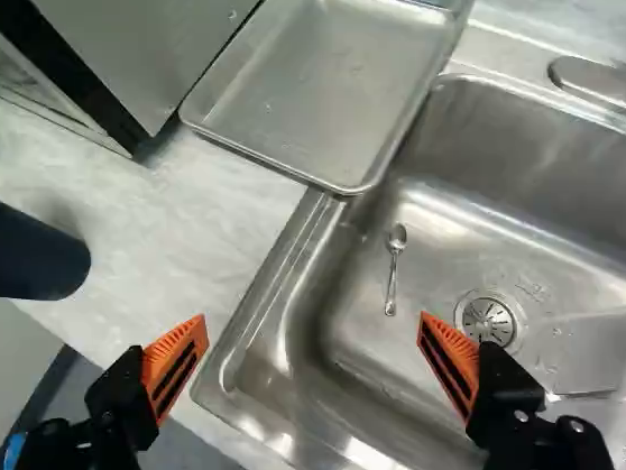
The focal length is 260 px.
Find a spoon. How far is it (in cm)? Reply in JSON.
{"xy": [397, 236], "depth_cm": 44.5}
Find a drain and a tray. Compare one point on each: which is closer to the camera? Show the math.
Drain: at (487, 318), depth ≈ 42.0 cm
Tray: at (315, 91), depth ≈ 28.8 cm
Depths: 28.8 < 42.0
Answer: tray
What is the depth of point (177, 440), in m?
0.862
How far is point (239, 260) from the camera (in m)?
0.253
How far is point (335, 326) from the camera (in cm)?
42.1
